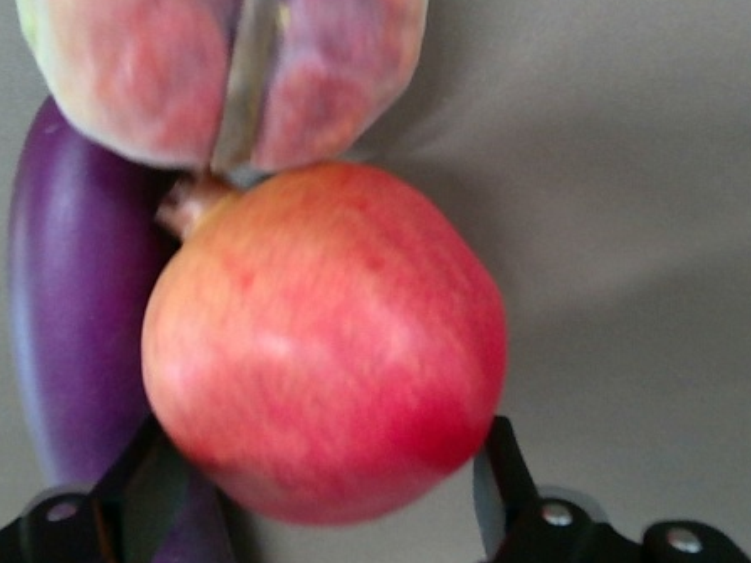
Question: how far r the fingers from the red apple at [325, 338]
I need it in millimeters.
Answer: 61 mm

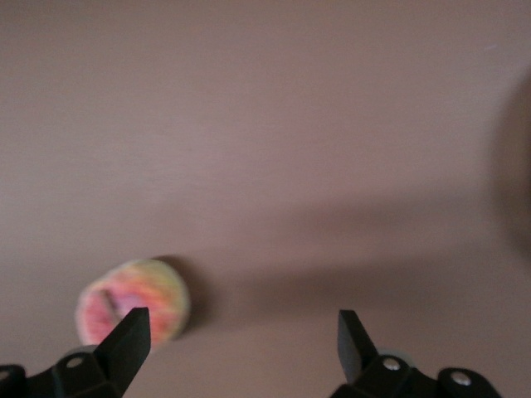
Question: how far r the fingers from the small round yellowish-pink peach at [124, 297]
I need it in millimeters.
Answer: 100 mm

